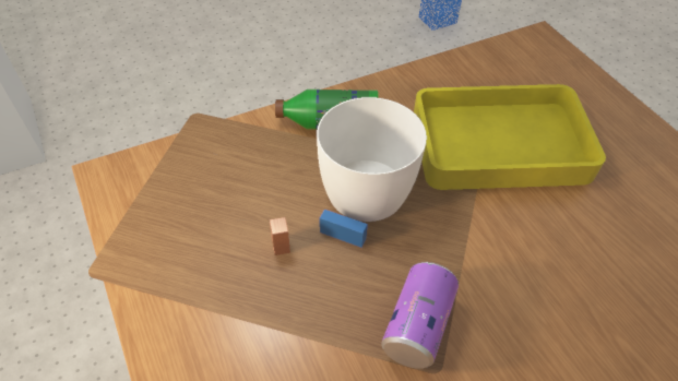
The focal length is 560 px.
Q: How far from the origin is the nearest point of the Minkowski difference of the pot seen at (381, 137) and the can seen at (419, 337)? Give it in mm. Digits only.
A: 103
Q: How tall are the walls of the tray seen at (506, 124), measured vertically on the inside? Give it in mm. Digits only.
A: 36
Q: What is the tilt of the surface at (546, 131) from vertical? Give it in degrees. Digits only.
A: 90
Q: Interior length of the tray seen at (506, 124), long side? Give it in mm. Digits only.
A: 255
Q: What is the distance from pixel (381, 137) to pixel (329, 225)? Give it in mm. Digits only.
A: 174
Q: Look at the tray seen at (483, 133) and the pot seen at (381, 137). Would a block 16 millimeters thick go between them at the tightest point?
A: yes
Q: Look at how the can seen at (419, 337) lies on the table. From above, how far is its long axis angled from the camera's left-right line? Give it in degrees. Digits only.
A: 68
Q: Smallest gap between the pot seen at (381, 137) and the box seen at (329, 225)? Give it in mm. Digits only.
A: 16
